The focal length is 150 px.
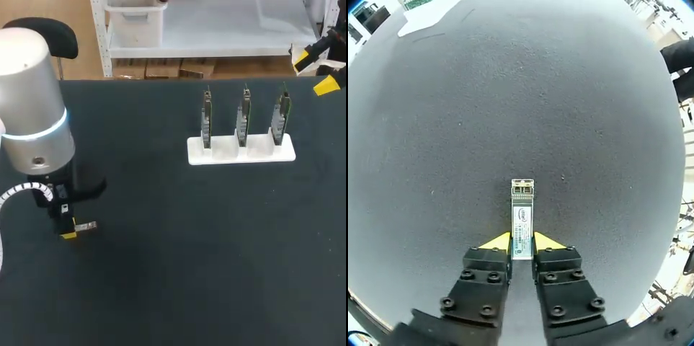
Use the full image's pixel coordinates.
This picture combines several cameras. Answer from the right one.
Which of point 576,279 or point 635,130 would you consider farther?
point 635,130

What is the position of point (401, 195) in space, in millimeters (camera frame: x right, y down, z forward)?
(-100, 18, 97)

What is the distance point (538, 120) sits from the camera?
105 mm

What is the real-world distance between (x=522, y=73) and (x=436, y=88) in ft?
0.248

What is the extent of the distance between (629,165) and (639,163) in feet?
0.049

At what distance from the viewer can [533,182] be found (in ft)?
0.313

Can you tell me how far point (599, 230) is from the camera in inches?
4.10

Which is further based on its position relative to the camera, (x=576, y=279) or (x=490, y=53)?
(x=490, y=53)

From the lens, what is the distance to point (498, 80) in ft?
0.344

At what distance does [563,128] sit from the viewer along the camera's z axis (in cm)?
10.6

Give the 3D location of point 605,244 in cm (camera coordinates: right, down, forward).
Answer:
(7.1, 6.0, 10.4)

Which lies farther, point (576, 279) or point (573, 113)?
point (573, 113)

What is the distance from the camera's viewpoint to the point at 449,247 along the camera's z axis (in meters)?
0.098

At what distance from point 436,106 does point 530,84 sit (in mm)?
77

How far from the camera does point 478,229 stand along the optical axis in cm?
10.0

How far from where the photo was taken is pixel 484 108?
10.3cm

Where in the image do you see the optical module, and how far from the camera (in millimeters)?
(523, 207), 95 millimeters

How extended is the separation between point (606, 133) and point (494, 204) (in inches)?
4.09
